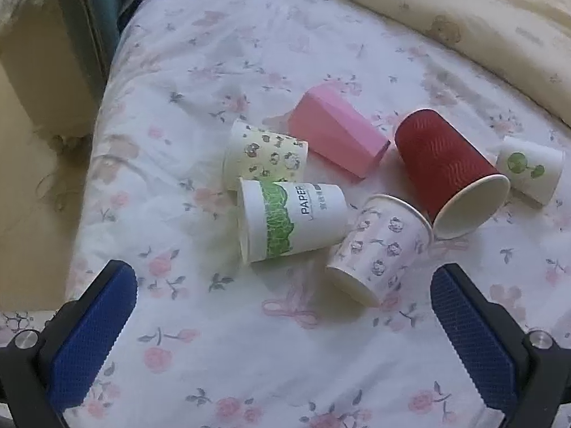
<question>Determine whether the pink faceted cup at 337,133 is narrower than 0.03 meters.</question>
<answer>No.</answer>
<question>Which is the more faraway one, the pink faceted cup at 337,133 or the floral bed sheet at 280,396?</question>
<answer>pink faceted cup</answer>
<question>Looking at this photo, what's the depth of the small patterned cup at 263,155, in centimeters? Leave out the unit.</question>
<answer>30.1</answer>
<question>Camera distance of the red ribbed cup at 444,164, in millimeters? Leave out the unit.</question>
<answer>291</answer>
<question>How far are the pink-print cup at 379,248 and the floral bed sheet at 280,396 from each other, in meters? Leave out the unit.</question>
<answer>0.132</answer>
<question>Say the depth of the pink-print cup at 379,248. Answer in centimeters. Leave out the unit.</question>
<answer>24.5</answer>
